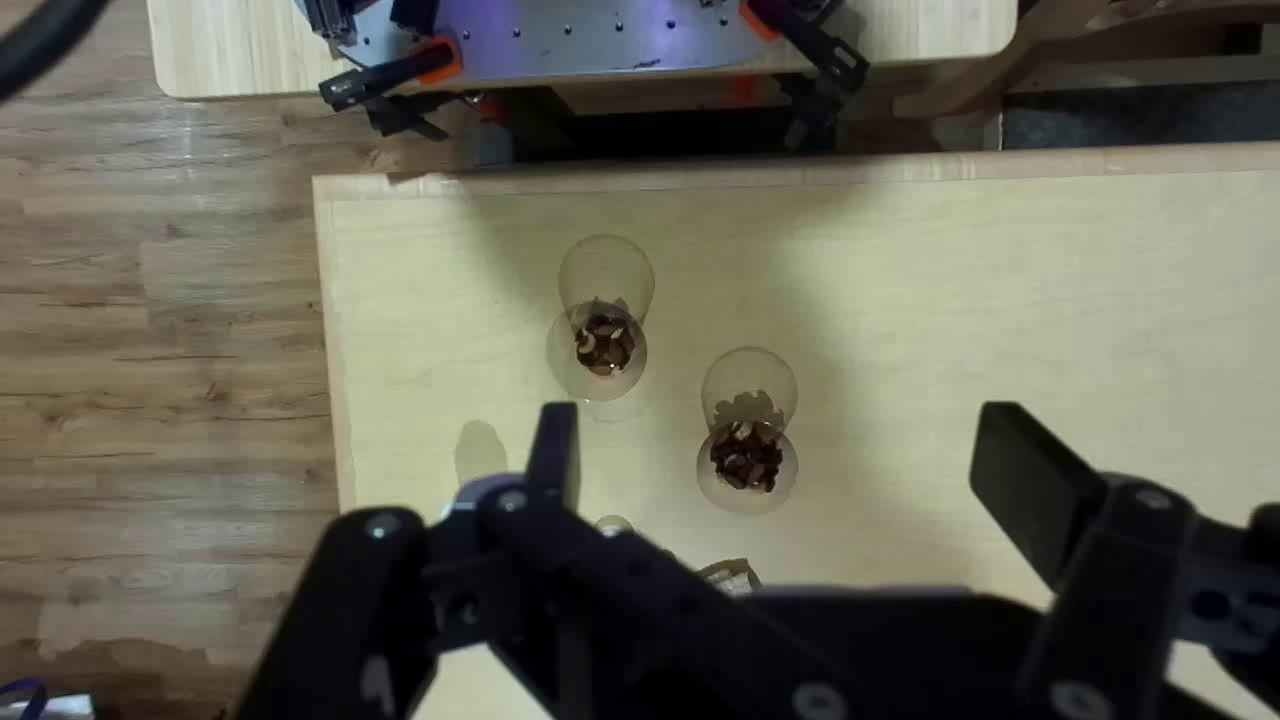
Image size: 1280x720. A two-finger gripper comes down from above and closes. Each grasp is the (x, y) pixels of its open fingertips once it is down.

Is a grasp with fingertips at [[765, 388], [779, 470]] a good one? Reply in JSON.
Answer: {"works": false, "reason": "finger_hits_object"}

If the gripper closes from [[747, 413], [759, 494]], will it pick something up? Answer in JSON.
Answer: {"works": true}

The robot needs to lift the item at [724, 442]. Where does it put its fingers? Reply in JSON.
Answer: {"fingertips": [[750, 409], [751, 496]]}

